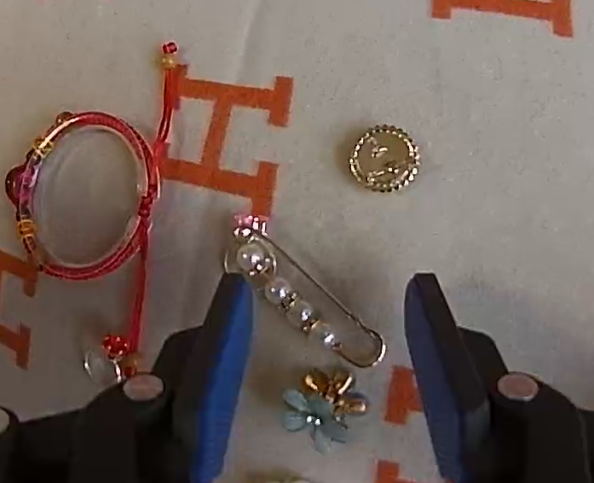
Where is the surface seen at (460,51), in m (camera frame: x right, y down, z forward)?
(0.049, -0.056, 0.144)

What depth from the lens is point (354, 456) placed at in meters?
0.141

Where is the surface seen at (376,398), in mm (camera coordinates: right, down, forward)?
(21, 44, 141)

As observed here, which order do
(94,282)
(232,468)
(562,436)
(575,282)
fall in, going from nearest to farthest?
(562,436)
(575,282)
(232,468)
(94,282)

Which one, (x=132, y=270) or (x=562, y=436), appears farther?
(x=132, y=270)

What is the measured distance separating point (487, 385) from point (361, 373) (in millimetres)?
62

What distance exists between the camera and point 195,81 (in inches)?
6.59

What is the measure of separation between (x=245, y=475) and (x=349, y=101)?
119mm

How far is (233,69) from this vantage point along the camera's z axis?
0.164 metres

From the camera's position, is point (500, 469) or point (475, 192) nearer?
point (500, 469)

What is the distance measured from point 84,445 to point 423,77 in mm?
131

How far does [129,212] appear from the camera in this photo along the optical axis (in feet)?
0.553

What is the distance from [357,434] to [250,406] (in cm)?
3.2

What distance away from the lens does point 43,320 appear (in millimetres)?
175

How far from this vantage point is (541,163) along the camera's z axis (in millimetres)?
135

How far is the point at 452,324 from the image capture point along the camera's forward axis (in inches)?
3.92

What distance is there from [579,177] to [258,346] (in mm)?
104

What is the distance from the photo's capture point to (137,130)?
17.2 cm

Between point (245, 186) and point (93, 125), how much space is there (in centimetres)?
6.6

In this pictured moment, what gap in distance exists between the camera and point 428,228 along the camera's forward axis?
14.2 cm

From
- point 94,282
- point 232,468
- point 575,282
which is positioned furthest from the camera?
point 94,282

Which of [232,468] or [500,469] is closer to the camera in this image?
[500,469]

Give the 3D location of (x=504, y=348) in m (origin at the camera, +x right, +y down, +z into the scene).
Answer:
(0.056, 0.031, 0.133)
